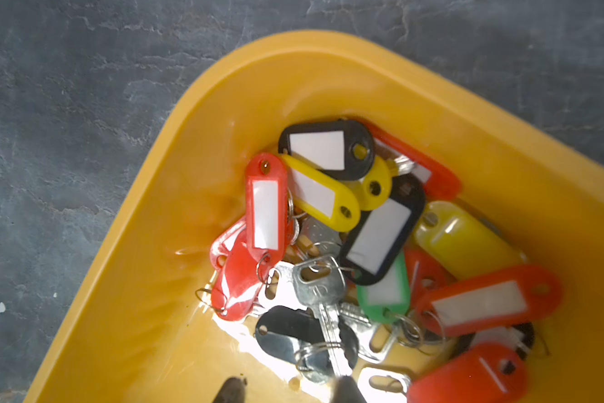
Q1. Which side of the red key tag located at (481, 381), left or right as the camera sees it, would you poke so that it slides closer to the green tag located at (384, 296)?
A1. Right.

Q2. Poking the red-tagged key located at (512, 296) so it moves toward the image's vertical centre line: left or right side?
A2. Right.

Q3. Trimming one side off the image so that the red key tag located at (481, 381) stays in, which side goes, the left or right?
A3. Left.

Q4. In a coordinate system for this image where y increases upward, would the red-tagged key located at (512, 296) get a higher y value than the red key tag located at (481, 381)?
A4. Yes.

